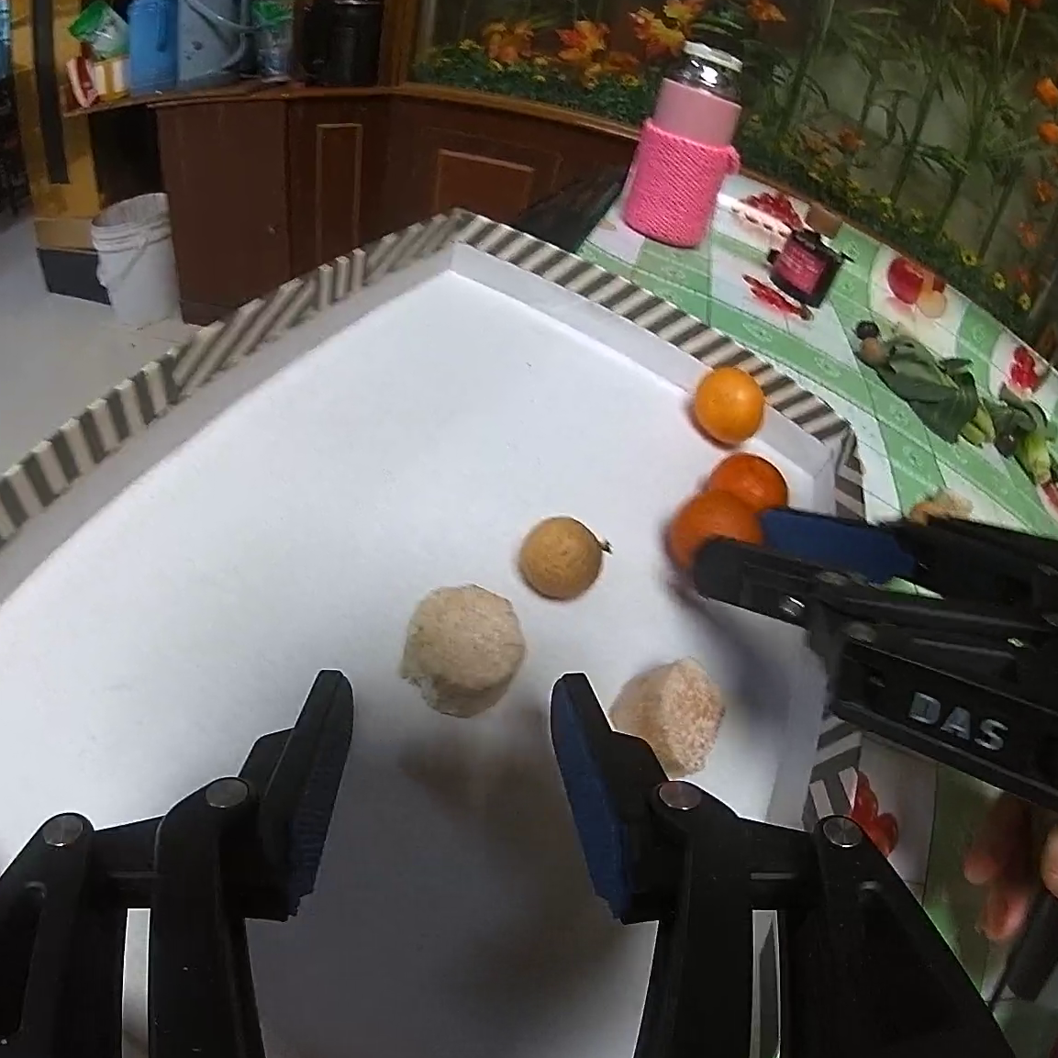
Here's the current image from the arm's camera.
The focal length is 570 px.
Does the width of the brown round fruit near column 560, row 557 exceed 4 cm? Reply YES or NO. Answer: NO
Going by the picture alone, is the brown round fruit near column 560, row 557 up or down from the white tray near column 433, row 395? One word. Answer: Down
